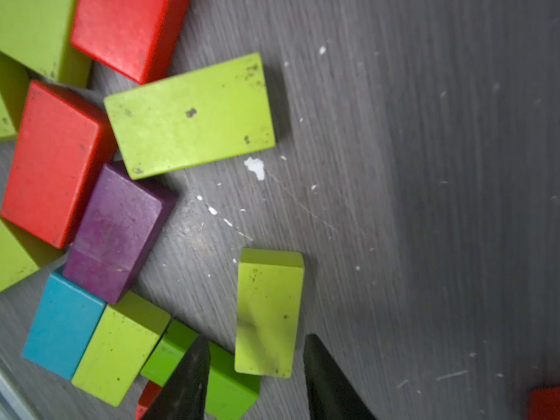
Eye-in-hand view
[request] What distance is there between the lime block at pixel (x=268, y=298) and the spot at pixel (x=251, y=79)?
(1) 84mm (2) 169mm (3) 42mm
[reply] (1) 84mm
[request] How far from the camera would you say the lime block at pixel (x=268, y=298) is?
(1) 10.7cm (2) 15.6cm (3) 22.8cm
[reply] (1) 10.7cm
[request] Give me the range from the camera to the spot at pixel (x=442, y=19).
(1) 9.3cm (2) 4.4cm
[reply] (1) 9.3cm
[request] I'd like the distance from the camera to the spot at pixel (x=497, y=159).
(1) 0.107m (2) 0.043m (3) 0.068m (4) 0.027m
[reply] (1) 0.107m
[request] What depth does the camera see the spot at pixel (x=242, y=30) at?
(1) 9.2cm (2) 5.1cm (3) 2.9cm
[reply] (1) 9.2cm
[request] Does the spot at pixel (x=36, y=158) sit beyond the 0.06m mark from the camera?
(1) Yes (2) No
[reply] (1) Yes
